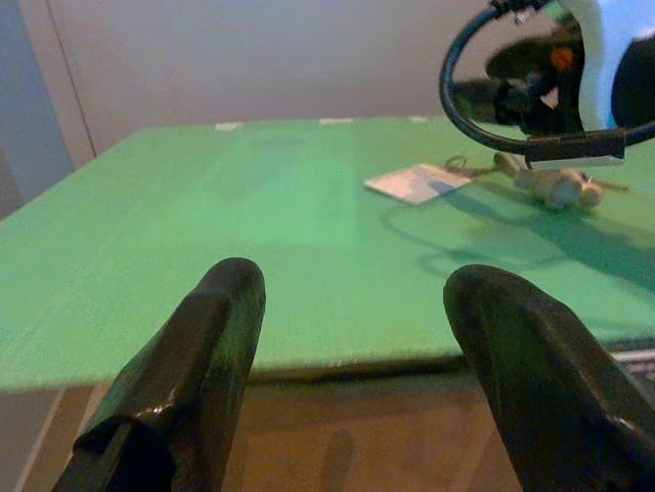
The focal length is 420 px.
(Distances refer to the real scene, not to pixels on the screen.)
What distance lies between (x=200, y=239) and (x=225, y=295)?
0.569 ft

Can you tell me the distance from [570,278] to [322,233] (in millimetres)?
131

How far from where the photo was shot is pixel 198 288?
8.1 cm

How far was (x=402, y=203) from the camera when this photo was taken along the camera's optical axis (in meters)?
0.285

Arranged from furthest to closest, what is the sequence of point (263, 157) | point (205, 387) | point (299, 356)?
point (263, 157)
point (299, 356)
point (205, 387)

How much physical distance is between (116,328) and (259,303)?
10.5cm

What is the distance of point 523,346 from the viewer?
0.072 m

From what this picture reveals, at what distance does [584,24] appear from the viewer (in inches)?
6.91

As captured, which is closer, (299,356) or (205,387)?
(205,387)

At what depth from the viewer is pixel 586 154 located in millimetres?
159

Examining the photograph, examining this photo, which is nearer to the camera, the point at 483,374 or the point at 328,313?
the point at 483,374

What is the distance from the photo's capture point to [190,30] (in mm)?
630

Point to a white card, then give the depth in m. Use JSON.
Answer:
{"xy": [418, 181], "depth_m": 0.319}

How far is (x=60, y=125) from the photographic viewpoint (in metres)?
0.640

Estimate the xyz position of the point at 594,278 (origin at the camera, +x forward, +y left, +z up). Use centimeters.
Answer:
(20.1, -12.7, -1.4)

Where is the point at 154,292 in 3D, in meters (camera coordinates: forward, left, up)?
(0.193, 0.083, -0.021)

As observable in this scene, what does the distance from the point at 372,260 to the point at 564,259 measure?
0.101 meters

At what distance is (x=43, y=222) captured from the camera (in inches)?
10.39
